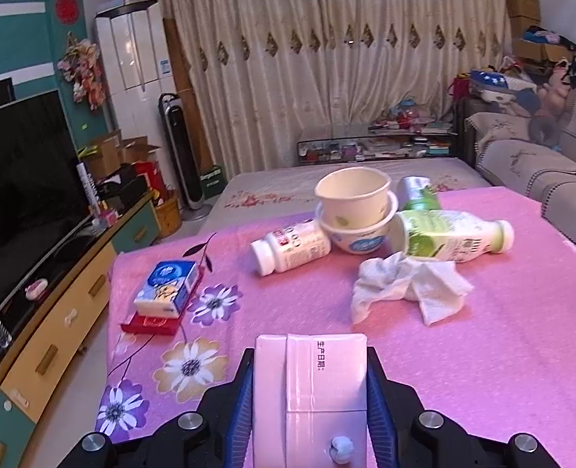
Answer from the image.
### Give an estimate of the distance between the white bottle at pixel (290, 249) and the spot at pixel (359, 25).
Roughly 2.7 meters.

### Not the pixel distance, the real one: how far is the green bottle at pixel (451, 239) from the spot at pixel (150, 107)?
That's roughly 2.5 meters.

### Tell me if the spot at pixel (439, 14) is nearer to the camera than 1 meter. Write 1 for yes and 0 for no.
0

